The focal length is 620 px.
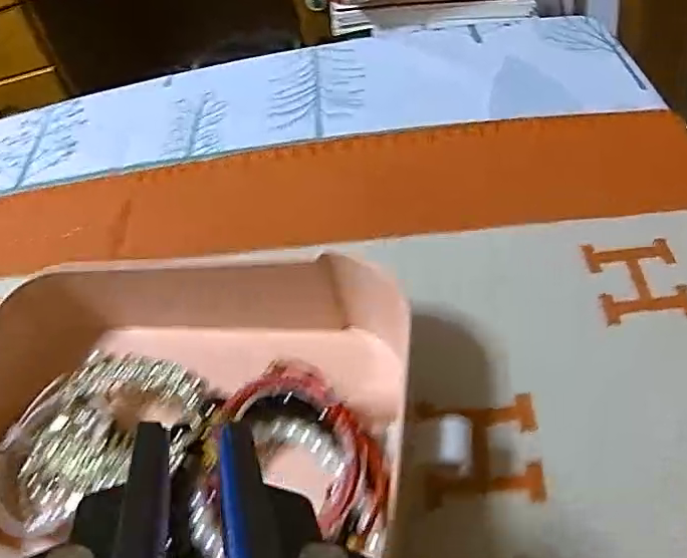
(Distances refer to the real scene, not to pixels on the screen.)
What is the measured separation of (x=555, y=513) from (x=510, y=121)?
21.4cm

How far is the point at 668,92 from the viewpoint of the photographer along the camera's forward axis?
2.596ft

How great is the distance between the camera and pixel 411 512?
207 mm

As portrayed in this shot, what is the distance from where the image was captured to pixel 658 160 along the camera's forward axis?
29.7 cm

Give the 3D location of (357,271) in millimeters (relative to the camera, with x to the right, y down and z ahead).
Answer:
(5, -3, 224)

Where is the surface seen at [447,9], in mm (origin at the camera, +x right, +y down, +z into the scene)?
(144, -329, 709)

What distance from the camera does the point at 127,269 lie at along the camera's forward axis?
0.240 meters

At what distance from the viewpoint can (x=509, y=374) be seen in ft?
0.776

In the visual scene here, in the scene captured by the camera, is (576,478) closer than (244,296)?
Yes

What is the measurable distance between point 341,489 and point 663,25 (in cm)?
80.0

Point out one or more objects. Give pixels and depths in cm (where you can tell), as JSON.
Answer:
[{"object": "tray", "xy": [188, 312], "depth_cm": 25.8}, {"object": "bracelets", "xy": [76, 433]}]

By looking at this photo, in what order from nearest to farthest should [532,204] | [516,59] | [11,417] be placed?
1. [11,417]
2. [532,204]
3. [516,59]

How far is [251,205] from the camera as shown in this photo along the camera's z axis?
0.318m

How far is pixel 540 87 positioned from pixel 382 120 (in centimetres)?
10.3

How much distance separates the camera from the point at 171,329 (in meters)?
0.269

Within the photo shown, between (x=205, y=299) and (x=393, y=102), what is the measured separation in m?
0.182

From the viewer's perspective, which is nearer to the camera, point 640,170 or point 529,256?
point 529,256

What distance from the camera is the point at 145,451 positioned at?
10.5 cm
